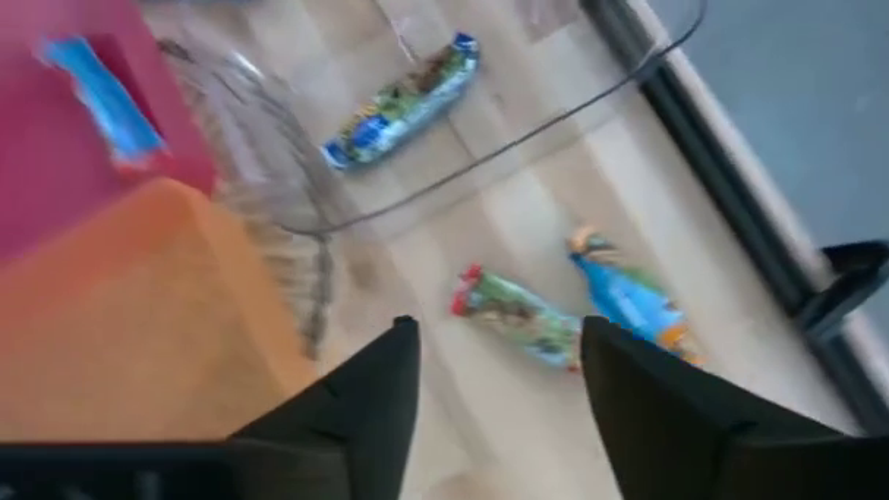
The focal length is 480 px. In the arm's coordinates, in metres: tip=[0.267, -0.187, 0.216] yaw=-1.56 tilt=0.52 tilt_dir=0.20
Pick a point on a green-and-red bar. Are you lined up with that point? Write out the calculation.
Green-and-red bar: at (516, 317)
Going straight down, the gripper lands at: (514, 337)
Error right in the image ~ 0.001 m
Error up in the image ~ 0.013 m
Image right, in the arm's axes = (cos(yaw), sin(yaw)) = (cos(-1.56), sin(-1.56)) = (0.011, -1.000)
Image up, in the arm's axes = (-sin(yaw), cos(yaw)) = (1.000, 0.011)
Move = error right * image right + error up * image up = 0.001 * (0.011, -1.000) + 0.013 * (1.000, 0.011) = (0.013, -0.001) m
Target = tip + move = (0.267, -0.187) + (0.013, -0.001) = (0.280, -0.188) m
Length of the move = sqrt(0.013**2 + (-0.001)**2) = 0.013 m
Lined up (within 0.02 m)? 0.013 < 0.02, so yes
